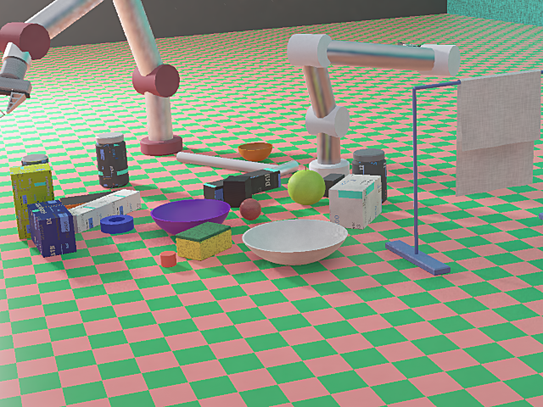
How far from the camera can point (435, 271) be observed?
5.000ft

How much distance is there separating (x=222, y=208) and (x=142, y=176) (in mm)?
467

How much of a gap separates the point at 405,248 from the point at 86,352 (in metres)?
0.589

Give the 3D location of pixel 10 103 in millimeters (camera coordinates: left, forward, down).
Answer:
(586, 2152, -226)

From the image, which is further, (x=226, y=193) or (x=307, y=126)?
(x=307, y=126)

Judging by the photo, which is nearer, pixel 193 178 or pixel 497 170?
pixel 497 170

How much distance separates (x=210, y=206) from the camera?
1873 mm

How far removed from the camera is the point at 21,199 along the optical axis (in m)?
1.818

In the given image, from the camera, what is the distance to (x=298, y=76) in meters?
3.648

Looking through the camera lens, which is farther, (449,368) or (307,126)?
(307,126)

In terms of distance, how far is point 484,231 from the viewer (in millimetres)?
1728

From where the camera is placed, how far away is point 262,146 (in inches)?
94.25

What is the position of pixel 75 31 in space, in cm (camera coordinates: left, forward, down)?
(105.4, 513.7, -92.2)

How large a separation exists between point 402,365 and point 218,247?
0.548 m

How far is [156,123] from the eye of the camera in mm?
2463

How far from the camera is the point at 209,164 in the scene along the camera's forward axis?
2307 millimetres

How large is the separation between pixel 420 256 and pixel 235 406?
54.9 centimetres

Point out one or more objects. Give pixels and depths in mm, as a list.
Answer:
- ball (250, 209): 1850 mm
- box (355, 201): 1770 mm
